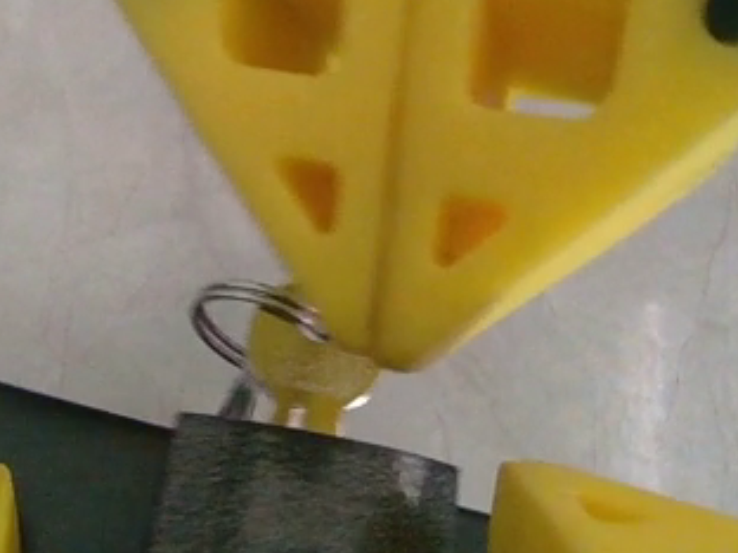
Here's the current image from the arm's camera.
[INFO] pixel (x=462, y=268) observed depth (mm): 69
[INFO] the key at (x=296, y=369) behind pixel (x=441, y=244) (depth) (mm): 28
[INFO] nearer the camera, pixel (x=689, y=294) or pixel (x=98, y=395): pixel (x=98, y=395)
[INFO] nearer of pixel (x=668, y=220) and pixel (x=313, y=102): pixel (x=313, y=102)
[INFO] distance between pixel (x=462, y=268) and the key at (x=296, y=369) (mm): 35
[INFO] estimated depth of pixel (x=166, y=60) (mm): 70
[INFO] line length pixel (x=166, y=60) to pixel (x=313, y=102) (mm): 13
